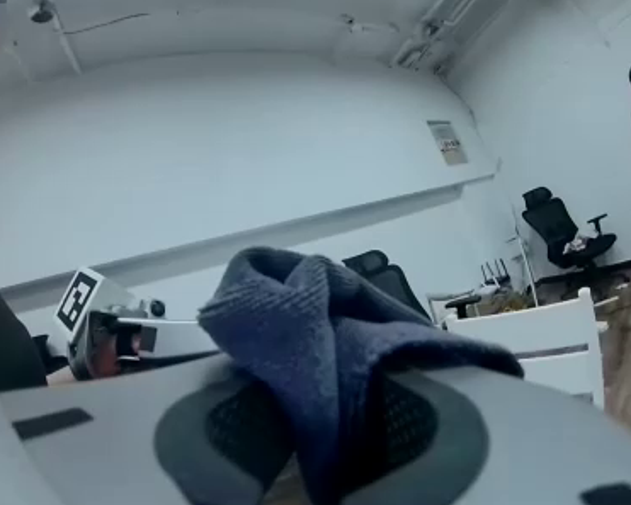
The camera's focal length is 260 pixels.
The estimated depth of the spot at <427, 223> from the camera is 2.3 meters.
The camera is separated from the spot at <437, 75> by 2.7 meters.
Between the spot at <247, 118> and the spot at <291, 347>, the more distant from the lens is the spot at <247, 118>.
